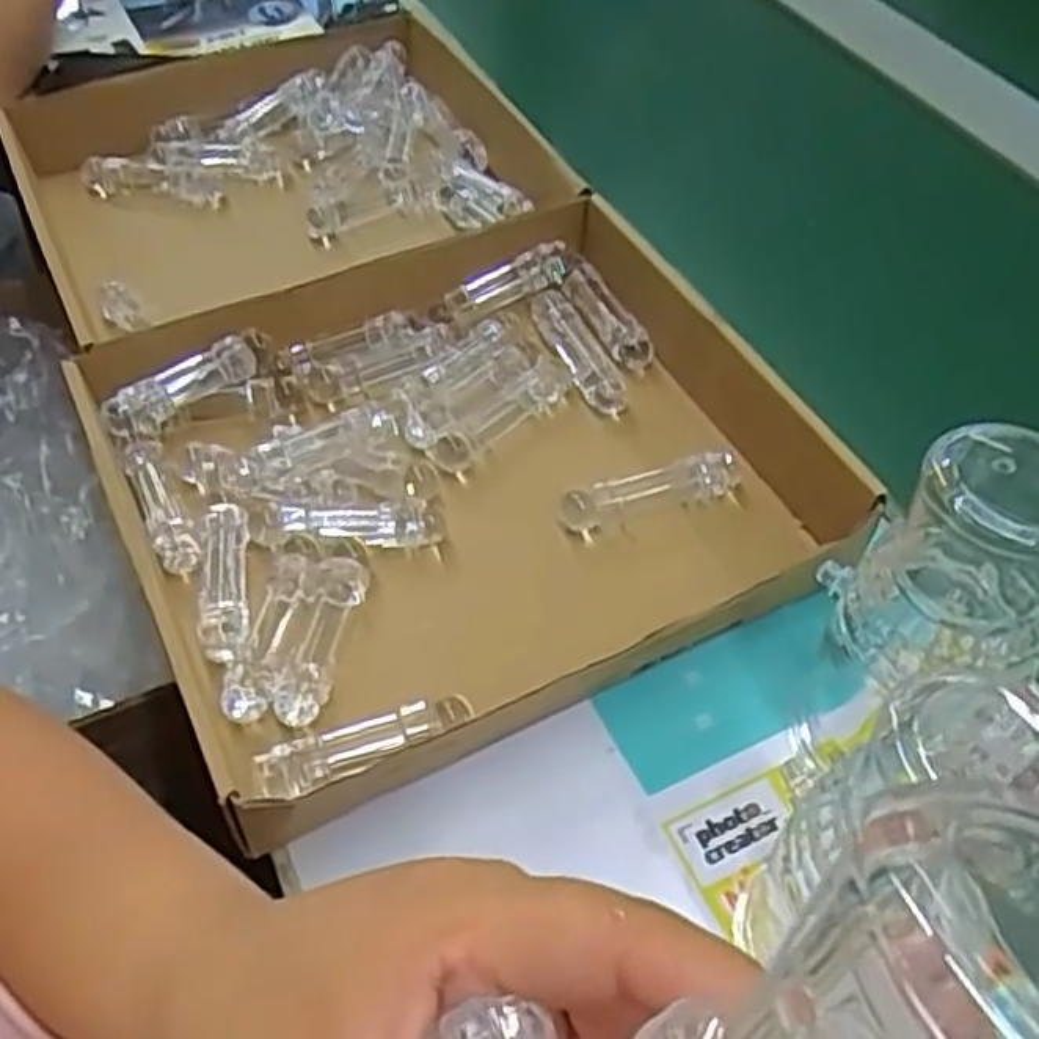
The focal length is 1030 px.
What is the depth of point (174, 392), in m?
0.528
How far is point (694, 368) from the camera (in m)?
0.494
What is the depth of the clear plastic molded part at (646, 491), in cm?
52.0
